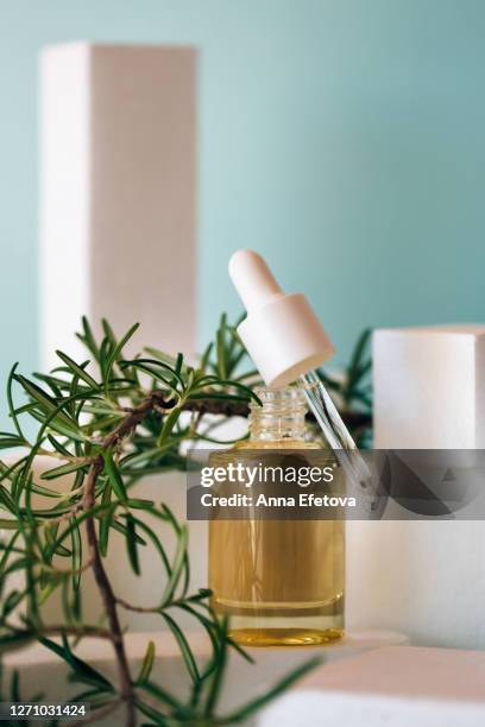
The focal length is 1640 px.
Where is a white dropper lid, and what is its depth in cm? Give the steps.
Location: (276, 323)
Endpoints: (238, 251), (303, 373)
Apparent size = √((303 - 238)² + (373 - 251)²) = 138 px
True size ≈ 3.5 cm
Depth = focal length × true size / apparent size = 1640 × 3.5 / 138 = 41.6 cm
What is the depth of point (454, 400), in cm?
45.6
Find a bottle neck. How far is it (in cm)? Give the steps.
Location: (278, 415)
Endpoints: (250, 437), (303, 396)
Apparent size = √((303 - 250)² + (437 - 396)²) = 67 px
True size ≈ 1.8 cm
Depth = focal length × true size / apparent size = 1640 × 1.8 / 67 = 44.1 cm
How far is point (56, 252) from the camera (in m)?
0.651
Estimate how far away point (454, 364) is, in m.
0.455
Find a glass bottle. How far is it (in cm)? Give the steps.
Location: (278, 551)
Endpoints: (271, 390), (281, 644)
Apparent size = √((281 - 271)² + (644 - 390)²) = 254 px
True size ≈ 6.7 cm
Depth = focal length × true size / apparent size = 1640 × 6.7 / 254 = 43.3 cm
